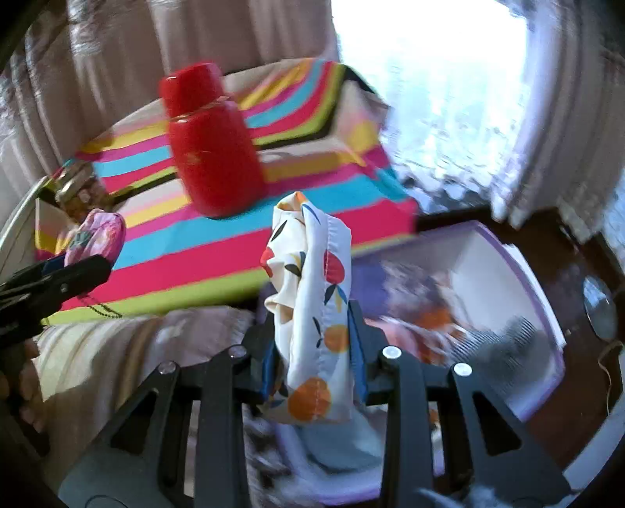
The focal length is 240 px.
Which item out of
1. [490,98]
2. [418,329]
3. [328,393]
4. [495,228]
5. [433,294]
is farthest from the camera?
[495,228]

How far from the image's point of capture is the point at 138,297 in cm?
27.2

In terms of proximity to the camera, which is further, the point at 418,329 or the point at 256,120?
the point at 256,120

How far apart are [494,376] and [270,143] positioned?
1.889 feet

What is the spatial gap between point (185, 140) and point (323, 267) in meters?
0.264

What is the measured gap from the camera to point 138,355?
0.497ft

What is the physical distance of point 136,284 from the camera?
11.27 inches

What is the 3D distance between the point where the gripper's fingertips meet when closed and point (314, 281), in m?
0.036

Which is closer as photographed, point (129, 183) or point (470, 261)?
point (470, 261)

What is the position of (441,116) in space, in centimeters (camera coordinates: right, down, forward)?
(48.6, -48.8, 73.9)

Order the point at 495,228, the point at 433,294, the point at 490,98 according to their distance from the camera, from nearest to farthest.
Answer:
the point at 433,294 < the point at 490,98 < the point at 495,228

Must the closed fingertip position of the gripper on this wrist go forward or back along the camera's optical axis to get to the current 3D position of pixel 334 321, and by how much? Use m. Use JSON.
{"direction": "back", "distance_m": 0.032}

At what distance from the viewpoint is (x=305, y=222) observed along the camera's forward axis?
0.387 feet

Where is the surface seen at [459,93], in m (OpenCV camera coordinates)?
(0.552, -0.573, 0.664)

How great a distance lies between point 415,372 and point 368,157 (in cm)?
35.3

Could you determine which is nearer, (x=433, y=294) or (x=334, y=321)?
(x=334, y=321)

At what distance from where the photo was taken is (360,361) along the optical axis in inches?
3.02

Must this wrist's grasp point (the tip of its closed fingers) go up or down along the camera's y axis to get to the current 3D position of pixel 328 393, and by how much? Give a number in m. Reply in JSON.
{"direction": "down", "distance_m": 0.021}

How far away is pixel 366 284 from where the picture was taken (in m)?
0.268

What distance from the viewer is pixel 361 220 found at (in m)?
0.313

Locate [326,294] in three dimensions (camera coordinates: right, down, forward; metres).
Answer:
(0.005, 0.022, 0.102)

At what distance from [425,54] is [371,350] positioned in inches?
34.88

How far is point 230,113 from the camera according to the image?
10.52 inches

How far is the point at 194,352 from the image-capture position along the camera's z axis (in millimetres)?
170

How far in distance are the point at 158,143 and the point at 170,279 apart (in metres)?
0.544

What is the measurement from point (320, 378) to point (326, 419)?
1.8 cm

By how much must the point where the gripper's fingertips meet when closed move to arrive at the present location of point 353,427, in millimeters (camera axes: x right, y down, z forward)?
(38, 154, 63)
